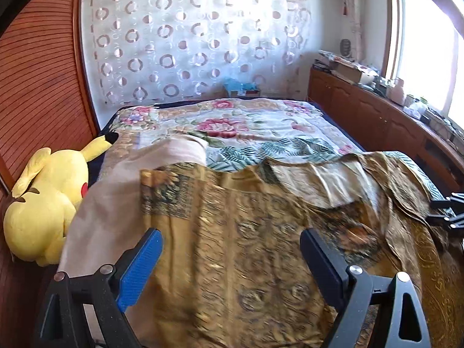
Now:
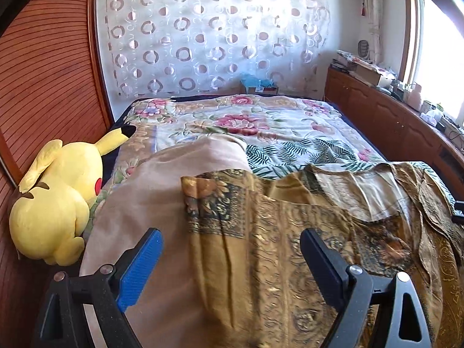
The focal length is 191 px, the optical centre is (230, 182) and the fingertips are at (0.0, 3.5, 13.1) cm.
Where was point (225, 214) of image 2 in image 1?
[173, 199]
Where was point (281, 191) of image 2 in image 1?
[236, 182]
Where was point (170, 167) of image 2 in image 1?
[136, 164]
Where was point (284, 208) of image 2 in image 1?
[234, 195]
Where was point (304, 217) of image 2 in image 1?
[254, 204]
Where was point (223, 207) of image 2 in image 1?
[172, 194]
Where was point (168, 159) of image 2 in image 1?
[136, 158]
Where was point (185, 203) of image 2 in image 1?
[141, 191]
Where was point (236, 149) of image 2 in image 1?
[194, 147]
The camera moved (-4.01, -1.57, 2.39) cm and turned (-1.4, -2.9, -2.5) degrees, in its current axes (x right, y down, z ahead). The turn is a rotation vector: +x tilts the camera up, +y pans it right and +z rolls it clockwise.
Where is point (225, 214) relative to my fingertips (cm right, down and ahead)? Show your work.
Match in image 1: (173, 199)
Lens distortion: small
Corrected for the turn = (173, 199) rotated by (1.4, 2.9, 2.5) degrees = (183, 192)
Parallax in x = 183 − 225 = -42 px
Pixels from centre = 183 − 230 = -47 px
Depth = (focal length × move right − pixels from centre × move ahead) ÷ parallax = (191 × (-4.01) − (-47) × 2.39) ÷ (-42) = (-765.91 − (-112.33)) ÷ (-42) = -653.58 ÷ (-42) = 15.6 cm
Right of the camera = (x − centre x) × depth ÷ focal length = (225 − 230) × 15.6 ÷ 191 = -0.4 cm
Down from the camera = (y − centre y) × depth ÷ focal length = (214 − 182) × 15.6 ÷ 191 = 2.6 cm
From the fingertips = (right, down, depth) − fingertips = (-0.4, 2.6, 15.6) − (0.0, 3.5, 13.1) = (-0.4, -0.9, 2.5) cm
Between the fingers? no
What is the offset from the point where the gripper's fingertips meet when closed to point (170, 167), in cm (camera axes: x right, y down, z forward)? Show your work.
Match in image 1: (136, 164)
Lens distortion: too large to triangulate
Depth ≈ 18.8 cm
Right of the camera ≈ -6.1 cm
Down from the camera ≈ -1.6 cm
From the fingertips = (right, down, depth) − fingertips = (-6.1, -1.6, 18.8) − (0.0, 3.5, 13.1) = (-6.1, -5.1, 5.7) cm
Between the fingers? no
